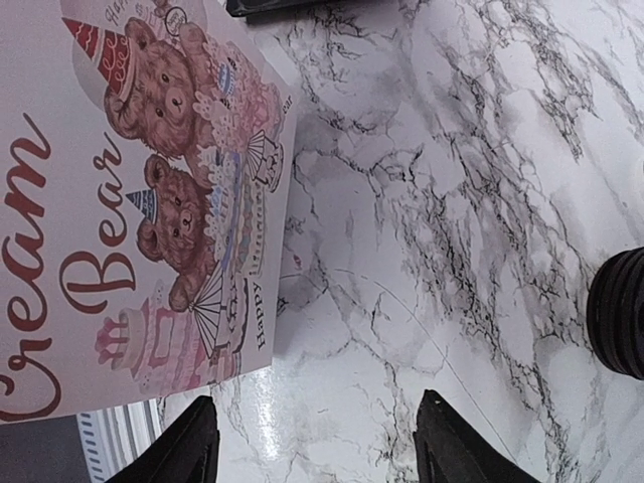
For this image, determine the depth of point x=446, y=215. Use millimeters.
About 237mm.

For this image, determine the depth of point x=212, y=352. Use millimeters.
About 156mm.

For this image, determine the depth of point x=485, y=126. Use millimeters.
About 241mm.

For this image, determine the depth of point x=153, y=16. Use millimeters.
About 106mm.

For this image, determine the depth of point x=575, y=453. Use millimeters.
About 179mm.

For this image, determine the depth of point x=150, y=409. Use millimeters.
About 263mm.

